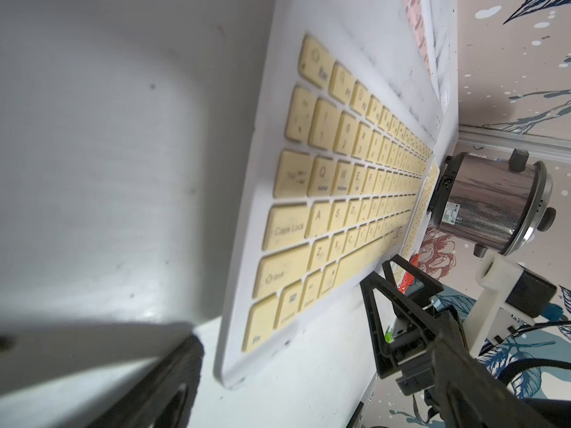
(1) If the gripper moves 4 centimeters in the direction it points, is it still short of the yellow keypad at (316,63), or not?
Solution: no
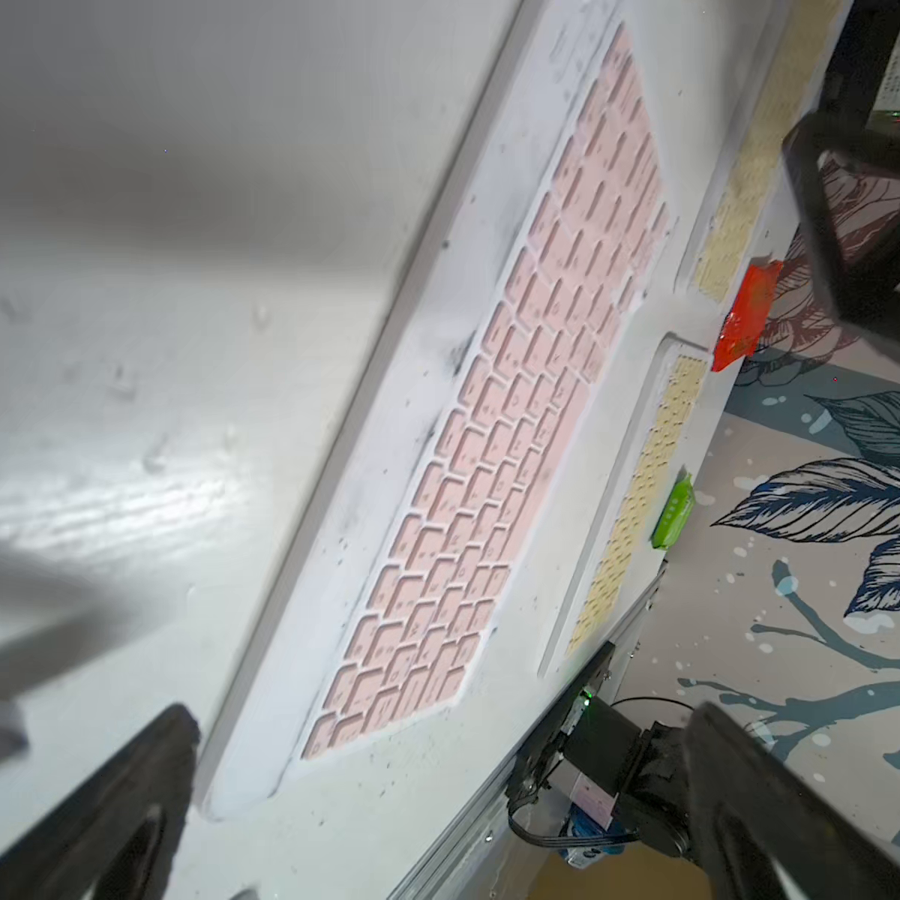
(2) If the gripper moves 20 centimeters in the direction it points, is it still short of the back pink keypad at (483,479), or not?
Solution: no
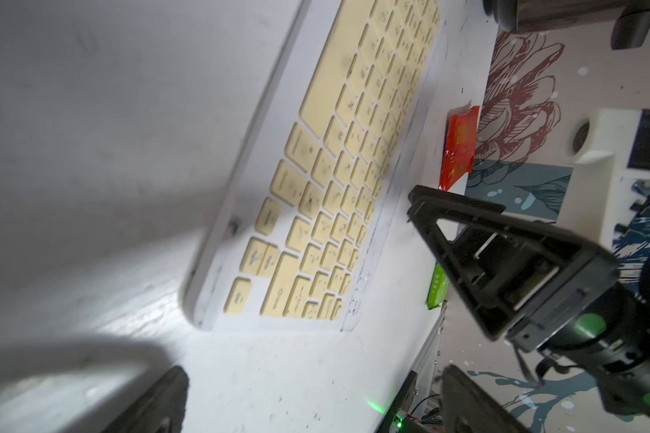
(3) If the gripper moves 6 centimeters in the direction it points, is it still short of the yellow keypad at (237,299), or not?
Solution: no
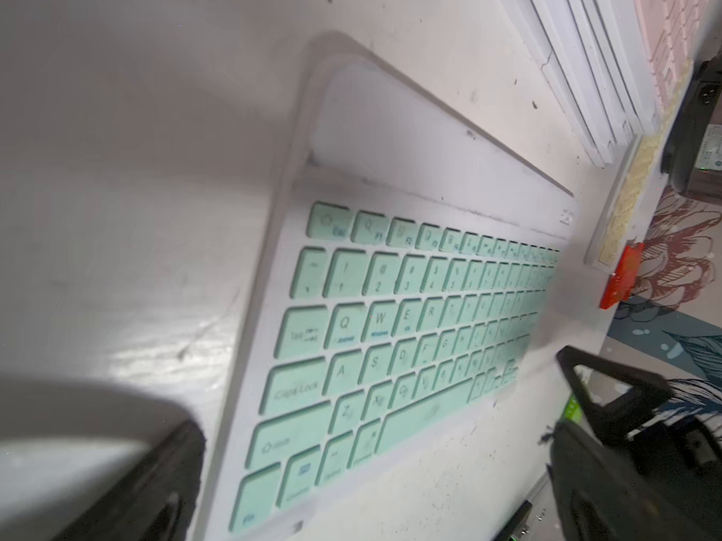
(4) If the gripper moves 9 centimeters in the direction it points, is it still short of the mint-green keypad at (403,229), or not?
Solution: no
